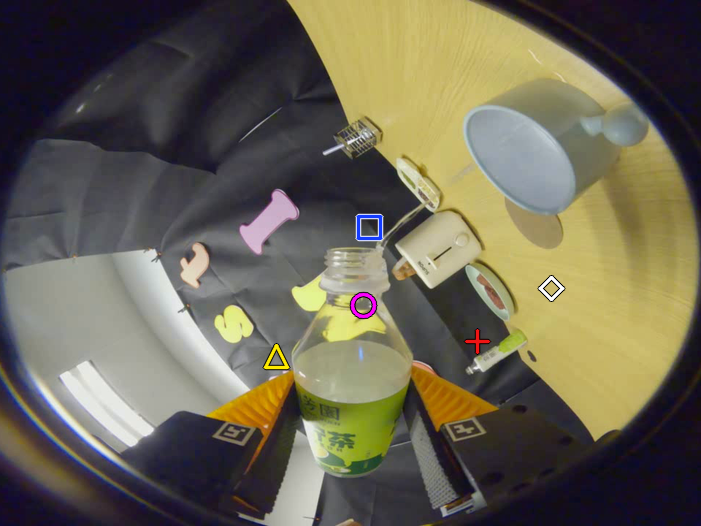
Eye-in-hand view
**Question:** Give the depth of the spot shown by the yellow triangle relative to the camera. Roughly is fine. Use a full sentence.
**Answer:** The z-distance from the camera to the spot shown by the yellow triangle is 103 centimeters.

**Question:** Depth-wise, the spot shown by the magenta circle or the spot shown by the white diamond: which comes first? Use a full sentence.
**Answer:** The nearer to the camera, of the spot shown by the magenta circle and the spot shown by the white diamond, is the spot shown by the magenta circle.

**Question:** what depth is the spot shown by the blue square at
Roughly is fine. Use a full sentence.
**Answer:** Seen from the camera, the spot shown by the blue square lies at a depth of 77 centimeters.

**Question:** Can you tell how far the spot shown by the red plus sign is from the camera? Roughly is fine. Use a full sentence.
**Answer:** Measured from the camera, the spot shown by the red plus sign is 71 centimeters away.

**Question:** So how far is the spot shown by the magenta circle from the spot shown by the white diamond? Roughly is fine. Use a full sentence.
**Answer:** As the crow flies, the spot shown by the magenta circle to the spot shown by the white diamond is 39 centimeters.

